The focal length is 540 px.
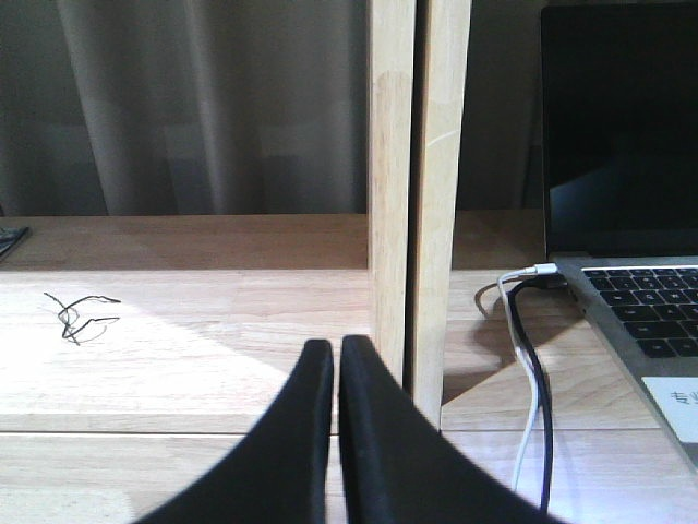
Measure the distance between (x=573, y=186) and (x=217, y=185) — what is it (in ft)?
1.31

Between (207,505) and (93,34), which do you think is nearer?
(207,505)

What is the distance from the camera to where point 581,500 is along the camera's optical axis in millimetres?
355

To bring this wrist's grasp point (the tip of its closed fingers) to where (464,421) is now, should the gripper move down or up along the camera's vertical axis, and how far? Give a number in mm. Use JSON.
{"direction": "down", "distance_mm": 81}

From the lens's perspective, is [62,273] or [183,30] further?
[183,30]

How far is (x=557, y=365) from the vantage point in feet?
1.19

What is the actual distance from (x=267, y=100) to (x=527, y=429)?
44.7 cm

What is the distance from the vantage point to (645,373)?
33.5cm

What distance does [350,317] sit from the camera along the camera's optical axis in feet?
1.35

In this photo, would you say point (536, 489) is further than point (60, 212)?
No

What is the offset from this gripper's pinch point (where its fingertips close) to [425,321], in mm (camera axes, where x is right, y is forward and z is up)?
(48, 179, -15)

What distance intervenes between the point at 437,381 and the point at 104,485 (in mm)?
230

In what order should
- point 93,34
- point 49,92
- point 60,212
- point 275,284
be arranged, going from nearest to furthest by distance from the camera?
point 275,284 < point 93,34 < point 49,92 < point 60,212

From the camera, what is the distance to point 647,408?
1.055 ft

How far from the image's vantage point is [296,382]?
0.10 metres

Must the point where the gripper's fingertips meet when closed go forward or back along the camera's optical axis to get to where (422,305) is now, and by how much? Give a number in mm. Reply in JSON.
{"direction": "forward", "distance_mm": 174}

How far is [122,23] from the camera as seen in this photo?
57.9 centimetres

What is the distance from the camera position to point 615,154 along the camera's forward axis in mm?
469

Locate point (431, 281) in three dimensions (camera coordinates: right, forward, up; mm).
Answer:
(49, 288, -22)

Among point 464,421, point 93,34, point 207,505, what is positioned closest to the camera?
point 207,505

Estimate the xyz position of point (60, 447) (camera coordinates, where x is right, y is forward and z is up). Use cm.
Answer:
(-17.6, 34.3, -13.0)

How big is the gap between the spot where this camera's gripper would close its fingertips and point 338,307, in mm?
306

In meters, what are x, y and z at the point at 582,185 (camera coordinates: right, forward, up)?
(0.209, 0.469, 0.047)

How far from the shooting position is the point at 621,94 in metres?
0.47

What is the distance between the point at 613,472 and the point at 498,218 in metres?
0.28

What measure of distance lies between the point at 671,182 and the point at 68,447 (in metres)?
0.51

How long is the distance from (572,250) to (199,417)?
1.093 ft
